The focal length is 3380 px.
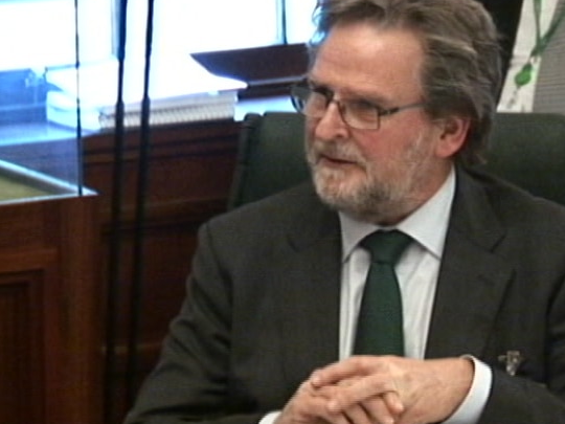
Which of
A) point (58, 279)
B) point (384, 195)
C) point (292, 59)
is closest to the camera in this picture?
point (384, 195)

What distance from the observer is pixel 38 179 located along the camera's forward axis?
5529 mm

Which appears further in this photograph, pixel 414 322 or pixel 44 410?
pixel 44 410

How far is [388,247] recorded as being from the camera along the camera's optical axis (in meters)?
4.37

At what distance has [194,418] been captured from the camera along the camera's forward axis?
4.31 metres

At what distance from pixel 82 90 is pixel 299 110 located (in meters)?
1.64

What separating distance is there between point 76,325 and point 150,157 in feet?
3.10

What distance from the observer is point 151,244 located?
652 centimetres

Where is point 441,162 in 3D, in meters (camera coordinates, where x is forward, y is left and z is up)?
(4.47, -0.21, 0.07)

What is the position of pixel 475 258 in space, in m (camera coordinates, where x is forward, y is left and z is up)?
(4.35, -0.25, -0.06)

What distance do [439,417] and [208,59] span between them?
10.1 feet

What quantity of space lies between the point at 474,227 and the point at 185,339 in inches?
15.9

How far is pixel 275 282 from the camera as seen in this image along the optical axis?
4.41 meters

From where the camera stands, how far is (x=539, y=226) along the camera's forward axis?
14.4 feet

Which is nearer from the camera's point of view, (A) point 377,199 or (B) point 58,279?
(A) point 377,199

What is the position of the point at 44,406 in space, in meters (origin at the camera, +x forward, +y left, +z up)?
(5.54, 0.39, -0.32)

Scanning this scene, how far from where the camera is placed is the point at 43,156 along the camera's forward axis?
18.2ft

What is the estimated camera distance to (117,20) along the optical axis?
7.07 meters

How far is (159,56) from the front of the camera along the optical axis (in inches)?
277

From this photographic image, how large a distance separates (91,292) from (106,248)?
2.69ft

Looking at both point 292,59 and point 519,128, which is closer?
point 519,128

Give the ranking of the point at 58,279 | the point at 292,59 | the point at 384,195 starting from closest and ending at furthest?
the point at 384,195, the point at 58,279, the point at 292,59

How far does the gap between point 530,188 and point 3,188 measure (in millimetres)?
1083
